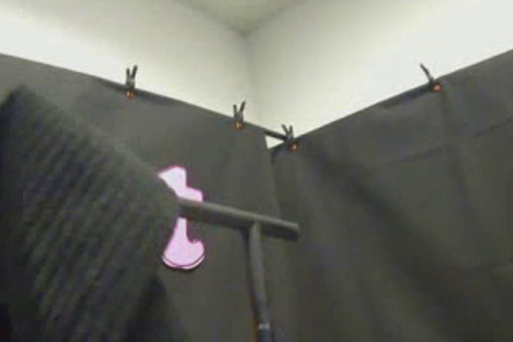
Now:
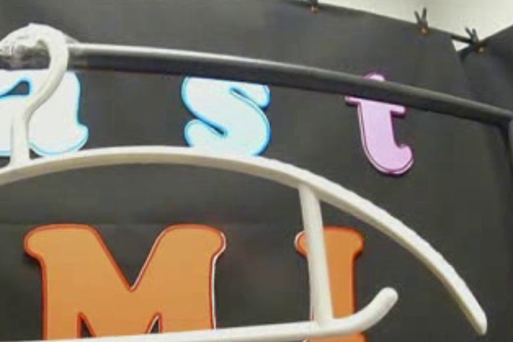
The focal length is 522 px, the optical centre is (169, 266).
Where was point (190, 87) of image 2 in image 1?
out of view
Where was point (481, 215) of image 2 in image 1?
[267, 309]
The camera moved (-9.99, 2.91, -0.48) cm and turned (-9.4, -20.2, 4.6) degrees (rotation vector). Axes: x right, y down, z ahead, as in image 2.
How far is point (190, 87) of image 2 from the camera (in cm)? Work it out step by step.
In image 1: out of view, so can't triangulate
Depth by eye ≈ 107.5 cm
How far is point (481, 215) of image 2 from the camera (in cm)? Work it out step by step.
In image 1: (267, 309)
Lens distortion: too large to triangulate
Depth by eye ≈ 119.4 cm
